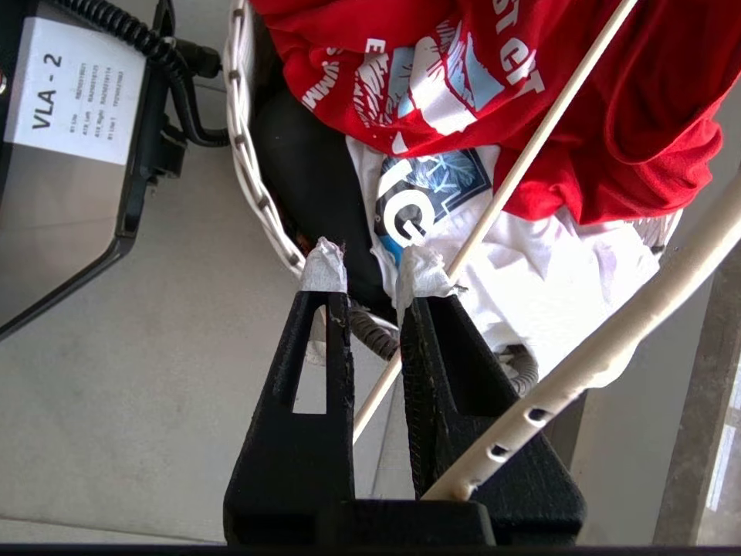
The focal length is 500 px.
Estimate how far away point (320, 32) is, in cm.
32.2
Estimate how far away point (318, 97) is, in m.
0.351
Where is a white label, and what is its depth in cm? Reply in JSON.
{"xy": [78, 72], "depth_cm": 40.8}
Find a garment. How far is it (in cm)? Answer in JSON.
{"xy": [431, 76], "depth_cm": 30.3}
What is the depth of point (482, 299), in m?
0.343
